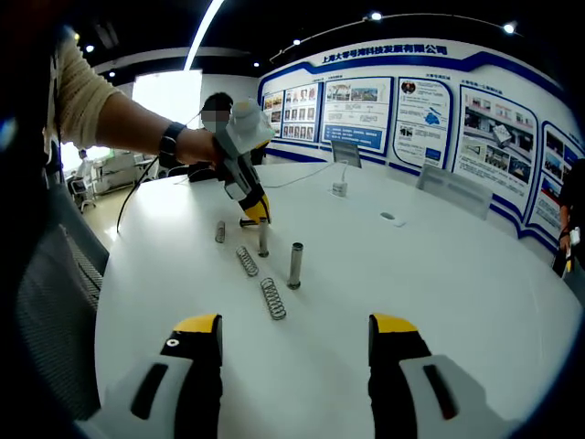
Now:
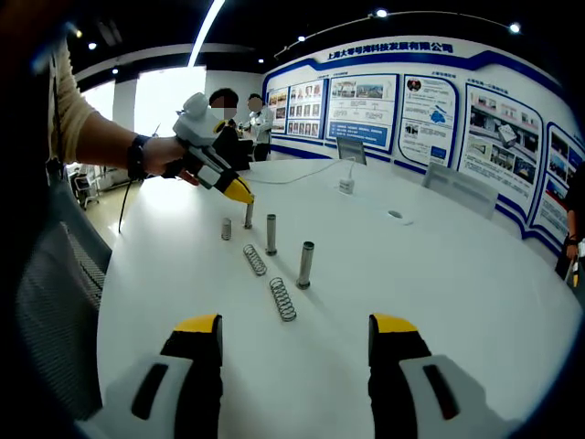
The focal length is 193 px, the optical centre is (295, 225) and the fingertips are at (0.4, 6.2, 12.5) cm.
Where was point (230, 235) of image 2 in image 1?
[223, 237]
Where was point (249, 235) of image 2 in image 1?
[243, 237]
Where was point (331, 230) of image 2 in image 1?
[325, 232]
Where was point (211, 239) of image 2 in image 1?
[206, 241]
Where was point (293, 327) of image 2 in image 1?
[284, 326]
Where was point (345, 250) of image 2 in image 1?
[337, 251]
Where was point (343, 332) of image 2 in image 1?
[333, 331]
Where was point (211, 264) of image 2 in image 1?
[206, 266]
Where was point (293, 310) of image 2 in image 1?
[283, 309]
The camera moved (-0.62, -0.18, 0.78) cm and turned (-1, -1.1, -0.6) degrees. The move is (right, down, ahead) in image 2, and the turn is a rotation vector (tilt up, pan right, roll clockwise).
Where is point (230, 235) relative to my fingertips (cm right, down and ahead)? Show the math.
Match in image 1: (223, 237)
Lens distortion: small
With the camera's turn undone = (223, 237) rotated by (1, 1.1, 0.6) degrees = (227, 233)
Disparity in x = 227 - 230 = -3 px, too small to triangulate
Depth ≈ 29.5 cm
Right of the camera ≈ -10.5 cm
Down from the camera ≈ 1.5 cm
Offset = (right, down, depth) - fingertips = (-10.5, 1.5, 29.5) - (0.4, 6.2, 12.5) = (-10.9, -4.7, 17.0) cm
Between the fingers? no
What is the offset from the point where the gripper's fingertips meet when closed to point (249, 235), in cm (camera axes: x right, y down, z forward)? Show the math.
Match in image 1: (243, 237)
Lens distortion: small
With the camera's turn undone = (243, 237) rotated by (1, 1.1, 0.6) degrees = (247, 233)
Disparity in x = 247 - 249 = -2 px, too small to triangulate
Depth ≈ 30.7 cm
Right of the camera ≈ -7.5 cm
Down from the camera ≈ 1.5 cm
Offset = (right, down, depth) - fingertips = (-7.5, 1.5, 30.7) - (0.4, 6.2, 12.5) = (-7.9, -4.7, 18.2) cm
Between the fingers? no
